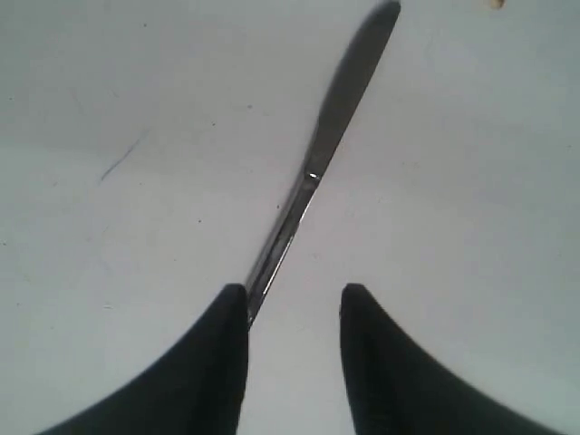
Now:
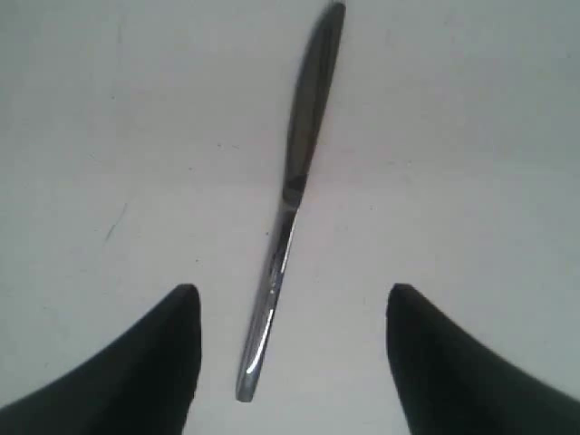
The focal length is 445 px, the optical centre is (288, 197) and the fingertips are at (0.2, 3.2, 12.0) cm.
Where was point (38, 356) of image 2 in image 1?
out of view
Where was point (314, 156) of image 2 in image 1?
[340, 142]
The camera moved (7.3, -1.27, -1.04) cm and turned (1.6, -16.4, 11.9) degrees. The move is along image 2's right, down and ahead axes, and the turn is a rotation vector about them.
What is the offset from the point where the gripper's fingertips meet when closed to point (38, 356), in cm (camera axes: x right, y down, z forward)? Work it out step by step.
In image 1: out of view, so can't triangulate
Depth ≈ 24.4 cm
Right of the camera ≈ -13.5 cm
Down from the camera ≈ 8.6 cm
From the fingertips = (right, down, depth) − fingertips = (-13.5, 8.6, 24.4) − (0.2, 3.2, 12.0) = (-13.7, 5.4, 12.4) cm
Between the fingers? no
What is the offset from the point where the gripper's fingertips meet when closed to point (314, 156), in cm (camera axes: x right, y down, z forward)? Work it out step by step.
In image 1: (340, 142)
Lens distortion: small
With the camera's turn undone = (340, 142) rotated by (-1.6, 16.4, -11.9) degrees = (463, 127)
Parallax in x = 463 − 314 = 149 px
Pixels from centre = 463 − 288 = 175 px
Depth = (focal length × move right − pixels from centre × move ahead) ÷ parallax = (445 × 7.3 − 175 × (-1.04)) ÷ 149 = (3248.5 − (-182)) ÷ 149 = 3430.5 ÷ 149 = 23.0 cm
Right of the camera = (x − centre x) × depth ÷ focal length = (314 − 288) × 23.0 ÷ 445 = 1.3 cm
Down from the camera = (y − centre y) × depth ÷ focal length = (156 − 197) × 23.0 ÷ 445 = -2.1 cm
From the fingertips = (right, down, depth) − fingertips = (1.3, -2.1, 23.0) − (0.2, 3.2, 12.0) = (1.1, -5.3, 11.0) cm
Between the fingers? no
